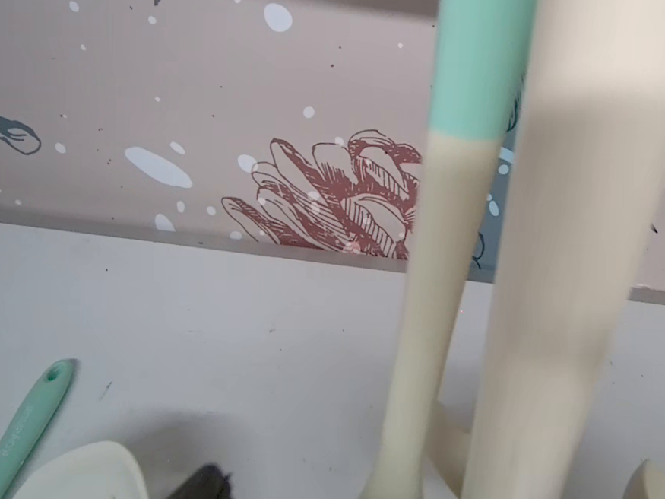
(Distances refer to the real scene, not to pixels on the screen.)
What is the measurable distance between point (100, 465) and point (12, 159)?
38.6 cm

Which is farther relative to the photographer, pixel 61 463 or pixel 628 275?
pixel 61 463

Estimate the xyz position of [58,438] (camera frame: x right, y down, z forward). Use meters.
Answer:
(-0.171, 0.113, 0.415)

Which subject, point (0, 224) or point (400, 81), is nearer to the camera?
point (400, 81)

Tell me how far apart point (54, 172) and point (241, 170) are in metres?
0.190

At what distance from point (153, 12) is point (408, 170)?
0.255m

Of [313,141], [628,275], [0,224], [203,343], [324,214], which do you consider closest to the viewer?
[628,275]

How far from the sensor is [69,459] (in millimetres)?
338

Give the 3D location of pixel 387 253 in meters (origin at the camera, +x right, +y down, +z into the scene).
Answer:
(0.062, 0.003, 0.552)

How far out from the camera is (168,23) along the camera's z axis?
1.571 feet

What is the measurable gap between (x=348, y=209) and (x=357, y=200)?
0.047 ft

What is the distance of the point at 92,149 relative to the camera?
0.575 meters

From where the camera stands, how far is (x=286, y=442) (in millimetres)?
390

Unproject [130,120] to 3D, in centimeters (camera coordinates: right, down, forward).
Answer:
(-18.3, -11.9, 54.6)

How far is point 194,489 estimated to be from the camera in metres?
0.098

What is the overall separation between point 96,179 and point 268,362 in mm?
283

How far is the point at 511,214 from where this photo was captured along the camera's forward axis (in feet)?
0.213

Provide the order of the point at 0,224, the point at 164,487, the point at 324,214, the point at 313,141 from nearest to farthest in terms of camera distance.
the point at 164,487
the point at 313,141
the point at 324,214
the point at 0,224

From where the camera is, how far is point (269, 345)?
0.452m

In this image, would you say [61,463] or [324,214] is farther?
[324,214]

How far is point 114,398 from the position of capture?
430mm

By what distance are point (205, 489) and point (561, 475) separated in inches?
2.40

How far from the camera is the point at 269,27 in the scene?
1.501 ft
